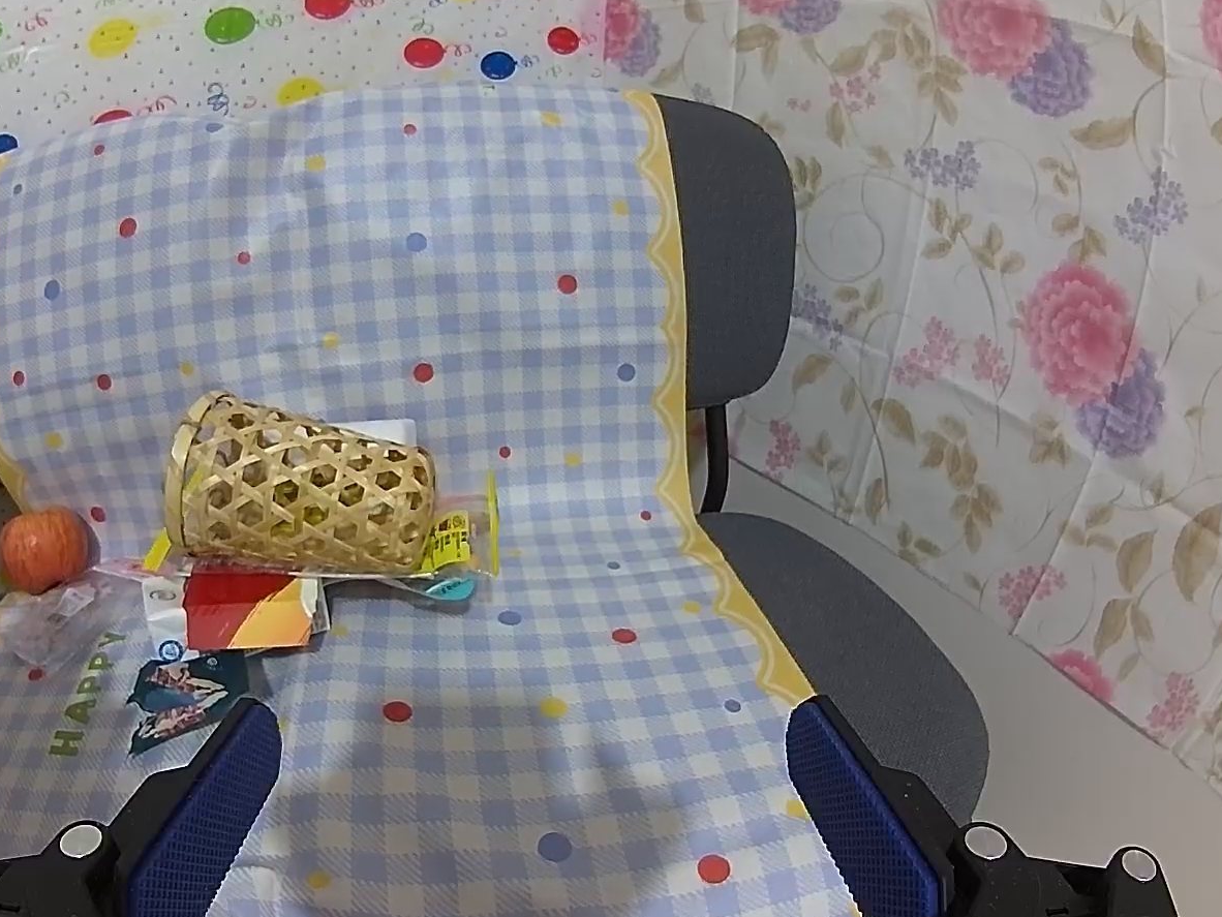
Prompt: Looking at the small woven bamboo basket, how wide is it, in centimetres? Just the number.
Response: 7.9

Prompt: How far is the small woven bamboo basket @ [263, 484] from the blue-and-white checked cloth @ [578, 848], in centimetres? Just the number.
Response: 23.0

